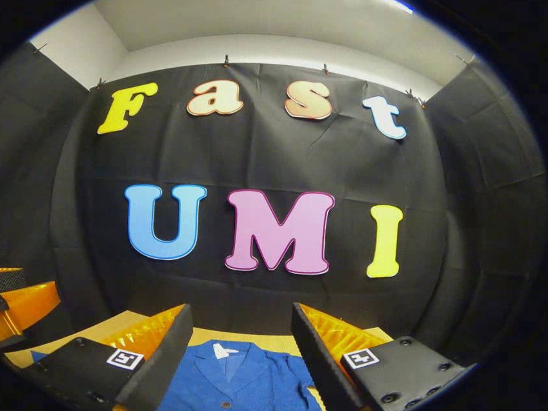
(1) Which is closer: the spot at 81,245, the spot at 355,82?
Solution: The spot at 81,245 is nearer the lens.
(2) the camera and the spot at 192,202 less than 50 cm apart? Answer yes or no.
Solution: yes
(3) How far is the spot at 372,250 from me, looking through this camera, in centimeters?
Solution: Estimated at 24.4 cm.
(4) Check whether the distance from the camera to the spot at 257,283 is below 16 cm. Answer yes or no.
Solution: no
